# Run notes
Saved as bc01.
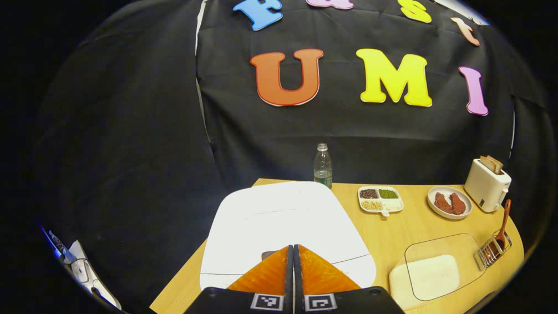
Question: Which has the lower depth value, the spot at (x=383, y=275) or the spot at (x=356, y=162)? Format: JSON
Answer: {"value": "spot at (x=383, y=275)"}

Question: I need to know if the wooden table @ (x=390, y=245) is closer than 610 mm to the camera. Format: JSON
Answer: {"value": true}

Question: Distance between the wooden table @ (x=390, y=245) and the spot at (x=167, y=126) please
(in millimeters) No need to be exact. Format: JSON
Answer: {"value_mm": 886}

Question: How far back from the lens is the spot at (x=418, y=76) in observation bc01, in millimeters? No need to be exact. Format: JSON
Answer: {"value_mm": 483}

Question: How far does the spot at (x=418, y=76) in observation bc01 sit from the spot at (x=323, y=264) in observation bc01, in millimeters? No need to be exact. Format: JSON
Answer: {"value_mm": 808}

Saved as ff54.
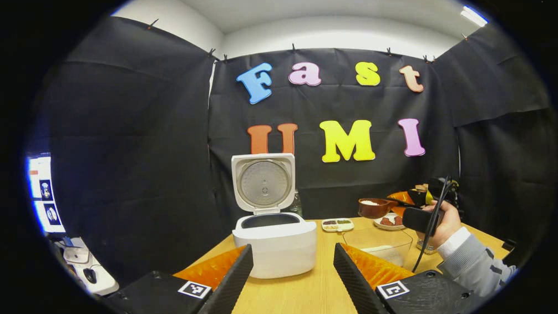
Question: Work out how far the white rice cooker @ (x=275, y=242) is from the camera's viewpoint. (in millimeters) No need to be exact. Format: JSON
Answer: {"value_mm": 349}

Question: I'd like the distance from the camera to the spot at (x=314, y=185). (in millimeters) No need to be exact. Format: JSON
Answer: {"value_mm": 1008}

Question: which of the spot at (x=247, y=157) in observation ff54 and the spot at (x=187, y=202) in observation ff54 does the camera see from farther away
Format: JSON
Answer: {"value": "spot at (x=187, y=202) in observation ff54"}

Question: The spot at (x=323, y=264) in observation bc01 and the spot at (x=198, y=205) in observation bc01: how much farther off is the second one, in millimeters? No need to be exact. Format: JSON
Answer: {"value_mm": 663}

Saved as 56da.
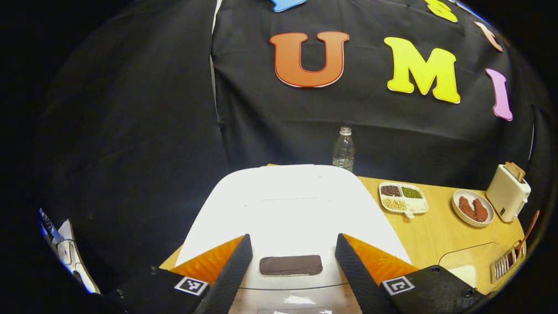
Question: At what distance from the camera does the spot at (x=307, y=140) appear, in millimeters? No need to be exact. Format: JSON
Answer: {"value_mm": 671}

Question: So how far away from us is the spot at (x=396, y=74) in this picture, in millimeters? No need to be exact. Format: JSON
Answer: {"value_mm": 468}

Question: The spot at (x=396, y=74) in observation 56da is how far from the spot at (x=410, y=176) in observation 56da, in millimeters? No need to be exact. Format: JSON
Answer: {"value_mm": 469}

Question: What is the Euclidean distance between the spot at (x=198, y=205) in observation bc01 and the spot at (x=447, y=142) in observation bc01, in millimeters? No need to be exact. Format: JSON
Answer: {"value_mm": 1208}

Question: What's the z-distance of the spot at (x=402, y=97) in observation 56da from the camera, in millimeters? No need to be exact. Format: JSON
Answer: {"value_mm": 495}

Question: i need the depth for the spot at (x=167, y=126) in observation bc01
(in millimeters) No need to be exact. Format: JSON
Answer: {"value_mm": 626}

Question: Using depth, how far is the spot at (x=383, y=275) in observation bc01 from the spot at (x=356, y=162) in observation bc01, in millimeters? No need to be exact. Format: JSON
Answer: {"value_mm": 555}

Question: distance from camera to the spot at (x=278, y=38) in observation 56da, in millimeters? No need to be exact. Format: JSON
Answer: {"value_mm": 570}

